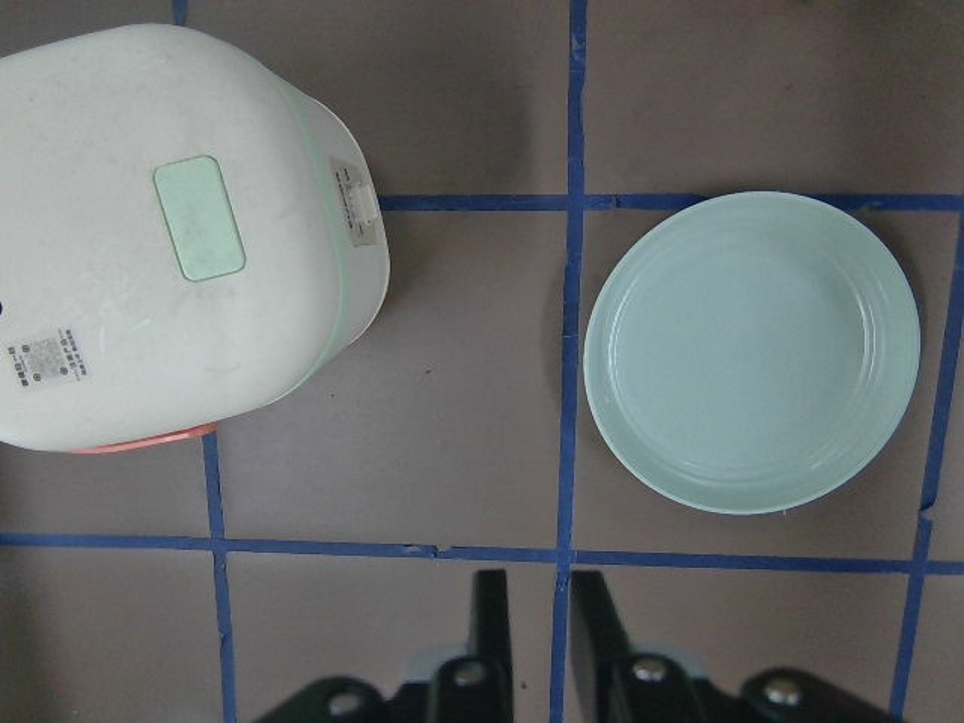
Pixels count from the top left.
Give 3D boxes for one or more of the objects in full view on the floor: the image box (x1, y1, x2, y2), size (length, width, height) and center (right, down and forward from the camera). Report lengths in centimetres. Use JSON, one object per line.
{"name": "light green plate", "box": [584, 193, 920, 514], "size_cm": [19.8, 19.7, 1.9], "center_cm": [16.7, -0.3, 43.8]}

